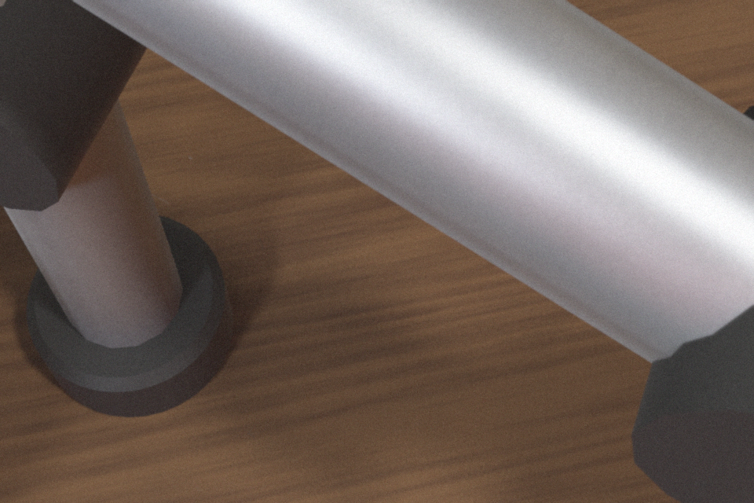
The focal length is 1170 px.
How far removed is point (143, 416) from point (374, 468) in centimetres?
9.0

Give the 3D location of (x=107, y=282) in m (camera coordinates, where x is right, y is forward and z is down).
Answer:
(-0.087, 0.379, 0.010)

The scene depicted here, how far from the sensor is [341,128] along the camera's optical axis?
18.3 centimetres

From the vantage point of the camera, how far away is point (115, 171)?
1.110 ft

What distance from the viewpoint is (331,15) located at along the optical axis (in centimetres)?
17.4

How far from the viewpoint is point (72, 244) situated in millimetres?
355

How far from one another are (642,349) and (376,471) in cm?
25.8

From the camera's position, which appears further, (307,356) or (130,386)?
(307,356)

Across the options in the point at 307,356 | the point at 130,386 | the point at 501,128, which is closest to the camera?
the point at 501,128

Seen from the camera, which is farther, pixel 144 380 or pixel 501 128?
pixel 144 380

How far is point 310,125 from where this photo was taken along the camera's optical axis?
18.6 centimetres

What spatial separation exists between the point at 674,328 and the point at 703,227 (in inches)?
0.70

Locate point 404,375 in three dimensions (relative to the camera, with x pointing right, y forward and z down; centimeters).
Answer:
(1.1, 45.8, 4.8)

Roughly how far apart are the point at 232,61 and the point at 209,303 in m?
0.259

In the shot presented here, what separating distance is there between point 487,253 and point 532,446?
0.264 metres

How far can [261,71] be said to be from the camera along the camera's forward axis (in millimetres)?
181

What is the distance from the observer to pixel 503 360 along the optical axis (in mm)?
461

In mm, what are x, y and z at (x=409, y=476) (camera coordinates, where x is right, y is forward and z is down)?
(12, 439, 84)

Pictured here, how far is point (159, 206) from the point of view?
0.493 meters

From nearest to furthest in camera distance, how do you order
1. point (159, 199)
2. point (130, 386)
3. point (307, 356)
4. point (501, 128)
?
point (501, 128)
point (130, 386)
point (307, 356)
point (159, 199)

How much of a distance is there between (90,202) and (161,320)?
0.303ft

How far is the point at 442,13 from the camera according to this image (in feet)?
0.574
